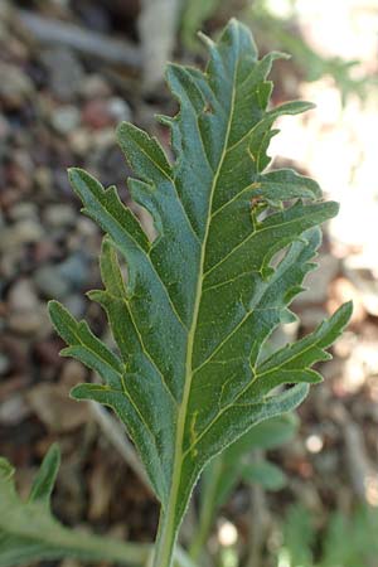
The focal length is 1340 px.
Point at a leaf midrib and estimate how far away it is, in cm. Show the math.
Location: (193, 326)
Edges: (170, 527), (238, 54)
Size in pixels = sqrt((238 - 170)^2 + (527 - 54)^2) = 478 px
Real size: about 7.1 cm
Depth = focal length * real size / size in pixels = 1340 * 7.1 / 478 = 19.9 cm
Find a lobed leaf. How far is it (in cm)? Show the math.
Location: (202, 274)
Edges: (164, 565), (232, 20)
Size in pixels = sqrt((232 - 164)^2 + (565 - 20)^2) = 549 px
Real size: about 7.9 cm
Depth = focal length * real size / size in pixels = 1340 * 7.9 / 549 = 19.3 cm
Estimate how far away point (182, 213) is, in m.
0.19
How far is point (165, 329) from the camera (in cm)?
19.3
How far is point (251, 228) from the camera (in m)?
0.19
